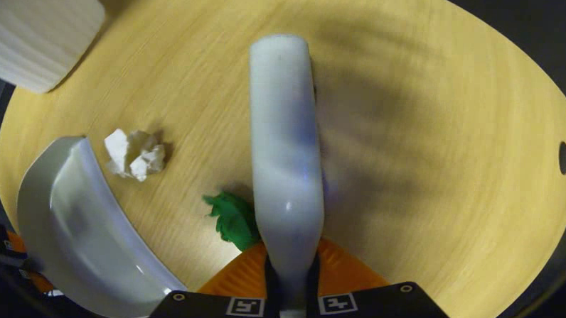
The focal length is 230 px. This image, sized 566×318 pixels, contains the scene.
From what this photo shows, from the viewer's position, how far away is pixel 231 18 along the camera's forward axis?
18.2 centimetres

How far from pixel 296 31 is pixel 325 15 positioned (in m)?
0.037

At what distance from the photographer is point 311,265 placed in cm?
10.8

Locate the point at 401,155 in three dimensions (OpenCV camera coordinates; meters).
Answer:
(0.090, -0.001, 0.157)

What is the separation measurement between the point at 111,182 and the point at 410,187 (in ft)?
0.857

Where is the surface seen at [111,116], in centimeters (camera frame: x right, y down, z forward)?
(-17.6, -4.3, 18.0)

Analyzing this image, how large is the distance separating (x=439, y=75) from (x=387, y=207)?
13.9 cm

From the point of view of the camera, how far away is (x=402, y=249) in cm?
15.0

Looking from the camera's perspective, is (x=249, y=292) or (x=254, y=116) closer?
(x=249, y=292)

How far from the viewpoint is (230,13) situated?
183mm

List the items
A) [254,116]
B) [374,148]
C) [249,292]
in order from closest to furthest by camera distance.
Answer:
[249,292]
[254,116]
[374,148]

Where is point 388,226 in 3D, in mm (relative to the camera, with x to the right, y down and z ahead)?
(79, 60, 153)

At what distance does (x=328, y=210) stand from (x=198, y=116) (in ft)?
0.434

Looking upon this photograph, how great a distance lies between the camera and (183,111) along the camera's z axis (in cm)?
17.6

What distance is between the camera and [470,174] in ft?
0.487

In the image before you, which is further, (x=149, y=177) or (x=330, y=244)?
(x=149, y=177)

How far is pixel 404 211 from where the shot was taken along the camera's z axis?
15.3 centimetres

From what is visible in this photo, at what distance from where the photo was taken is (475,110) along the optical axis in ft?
0.492

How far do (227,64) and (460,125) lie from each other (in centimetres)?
21.4

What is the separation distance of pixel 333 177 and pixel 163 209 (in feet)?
0.451

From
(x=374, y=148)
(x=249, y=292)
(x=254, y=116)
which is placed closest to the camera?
(x=249, y=292)

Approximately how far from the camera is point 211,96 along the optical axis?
175mm

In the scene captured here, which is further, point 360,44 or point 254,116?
point 360,44
